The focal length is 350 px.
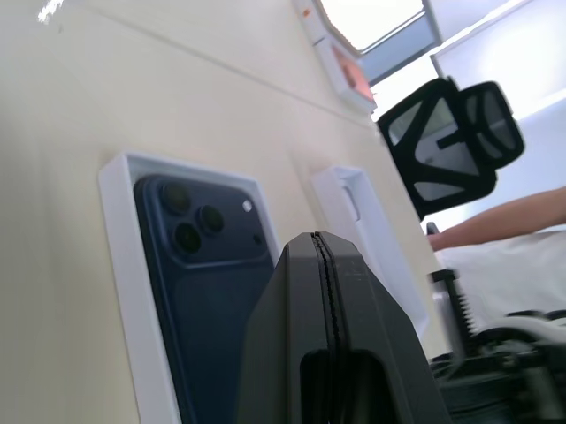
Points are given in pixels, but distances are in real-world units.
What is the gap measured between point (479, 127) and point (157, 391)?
137.5 centimetres

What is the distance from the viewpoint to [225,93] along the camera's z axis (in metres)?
0.26

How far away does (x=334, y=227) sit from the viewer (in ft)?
1.03

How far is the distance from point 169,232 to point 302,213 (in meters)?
0.15

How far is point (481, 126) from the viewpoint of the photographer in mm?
1218

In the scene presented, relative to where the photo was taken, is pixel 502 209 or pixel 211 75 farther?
pixel 502 209

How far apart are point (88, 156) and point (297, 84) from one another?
0.947ft

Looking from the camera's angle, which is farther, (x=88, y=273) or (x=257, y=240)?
(x=257, y=240)

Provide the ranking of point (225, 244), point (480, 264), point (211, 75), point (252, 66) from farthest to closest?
point (480, 264), point (252, 66), point (211, 75), point (225, 244)

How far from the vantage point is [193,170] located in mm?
176

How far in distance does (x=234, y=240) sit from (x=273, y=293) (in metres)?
0.10

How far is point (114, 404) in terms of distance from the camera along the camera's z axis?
0.12 m

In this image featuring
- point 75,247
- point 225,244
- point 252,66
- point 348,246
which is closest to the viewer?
point 348,246

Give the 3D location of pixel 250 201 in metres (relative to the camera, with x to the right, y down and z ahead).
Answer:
(-0.019, -0.007, 0.200)

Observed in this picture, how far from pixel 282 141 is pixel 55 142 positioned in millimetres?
191

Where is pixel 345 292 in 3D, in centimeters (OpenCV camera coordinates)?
(1.2, 1.5, 6.8)

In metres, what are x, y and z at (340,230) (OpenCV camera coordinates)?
(0.051, 0.014, 0.314)

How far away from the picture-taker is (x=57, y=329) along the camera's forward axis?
0.11 m

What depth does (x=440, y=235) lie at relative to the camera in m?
0.84

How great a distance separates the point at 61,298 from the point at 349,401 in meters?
0.10

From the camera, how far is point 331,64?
1.654 ft

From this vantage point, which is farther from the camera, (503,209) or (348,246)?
(503,209)

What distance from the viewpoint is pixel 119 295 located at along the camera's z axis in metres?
0.14
